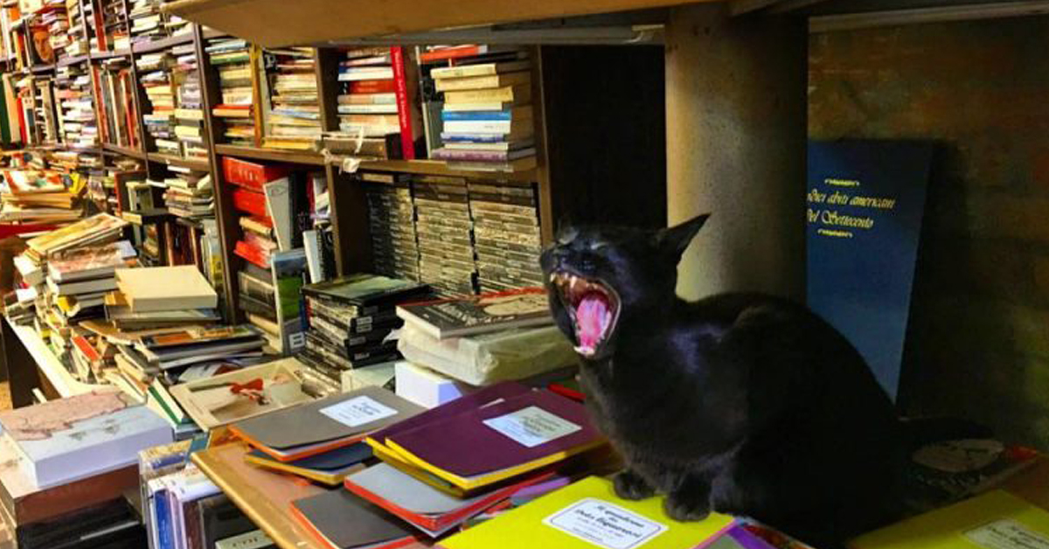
(1) length the blue book with gold lettering at (866,241) please
Measure in feet. Number only.
Solution: 1
(2) Compute the norm of the vector from the gray notebook at (329,419) to the book at (496,440). Measure in feet. Number only.
Solution: 1
(3) Which one is farther, camera-wise: the hardcover book at (478,313) or the book at (496,440)?
Solution: hardcover book
(4) Report the depth value at the blue book with gold lettering at (866,241). Measure in feet. Number only.
Solution: 5
